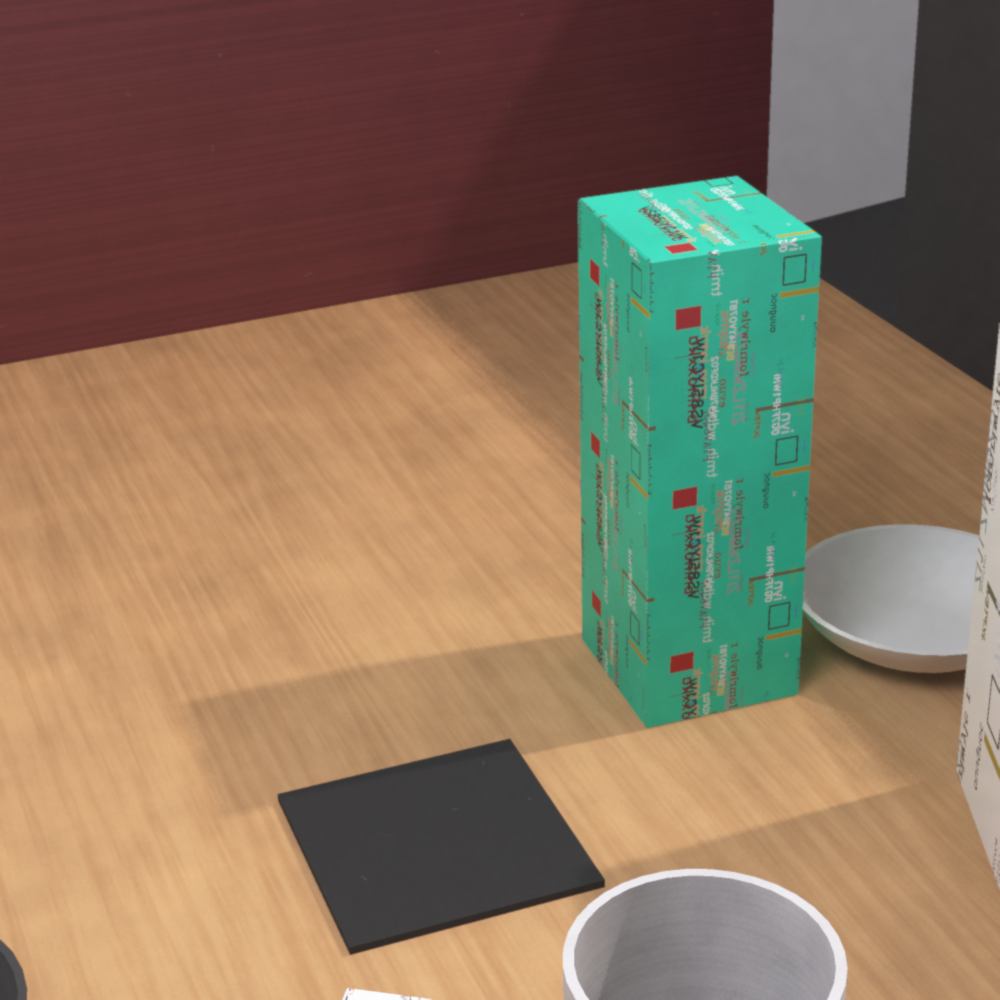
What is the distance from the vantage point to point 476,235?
49.05 inches

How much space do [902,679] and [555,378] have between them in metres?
0.342

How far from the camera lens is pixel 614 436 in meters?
0.795

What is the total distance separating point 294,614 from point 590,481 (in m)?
0.162

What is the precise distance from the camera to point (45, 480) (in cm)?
103.3

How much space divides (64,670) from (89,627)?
36 millimetres

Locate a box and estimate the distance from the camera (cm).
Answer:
(695,443), 76.7 cm

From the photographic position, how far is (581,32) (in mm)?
1214

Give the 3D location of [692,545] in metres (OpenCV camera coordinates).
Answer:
(0.075, 0.018, 0.787)

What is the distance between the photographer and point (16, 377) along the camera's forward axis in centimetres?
114.8

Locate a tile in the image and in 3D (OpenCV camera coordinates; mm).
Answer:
[436,845], at (-24, 129, 752)

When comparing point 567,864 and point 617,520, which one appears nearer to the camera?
point 567,864

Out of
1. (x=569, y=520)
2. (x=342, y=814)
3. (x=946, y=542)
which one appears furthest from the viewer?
(x=569, y=520)

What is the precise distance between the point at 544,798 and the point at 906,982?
0.524 ft

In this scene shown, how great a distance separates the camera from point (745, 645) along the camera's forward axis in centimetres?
81.8

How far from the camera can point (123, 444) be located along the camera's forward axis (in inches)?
42.02

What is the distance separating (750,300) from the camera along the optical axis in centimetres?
74.6

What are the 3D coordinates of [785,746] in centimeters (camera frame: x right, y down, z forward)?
(11.5, 9.9, 80.8)

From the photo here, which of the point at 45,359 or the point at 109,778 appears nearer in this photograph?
the point at 109,778
